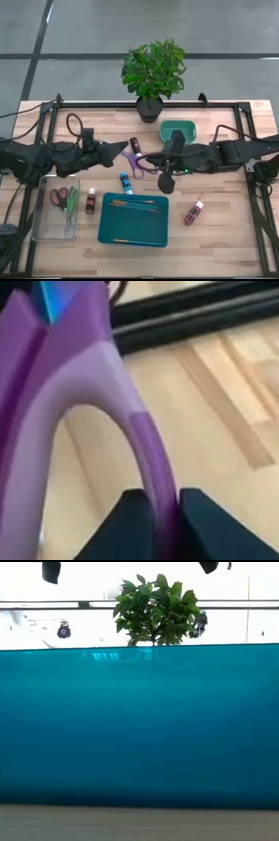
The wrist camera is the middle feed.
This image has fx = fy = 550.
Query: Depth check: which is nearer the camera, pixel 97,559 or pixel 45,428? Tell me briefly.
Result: Pixel 97,559 is closer to the camera.
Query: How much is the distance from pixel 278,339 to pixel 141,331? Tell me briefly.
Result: About 155 millimetres, straight-line.
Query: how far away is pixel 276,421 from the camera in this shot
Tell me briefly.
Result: The depth is 546 millimetres.
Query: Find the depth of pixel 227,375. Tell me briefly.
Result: Pixel 227,375 sits about 598 millimetres away.
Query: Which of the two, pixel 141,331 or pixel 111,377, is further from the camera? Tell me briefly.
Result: Pixel 141,331 is farther.
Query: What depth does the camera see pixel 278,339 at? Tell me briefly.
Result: That's 638 millimetres.
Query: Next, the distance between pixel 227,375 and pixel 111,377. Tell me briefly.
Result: Around 502 millimetres.
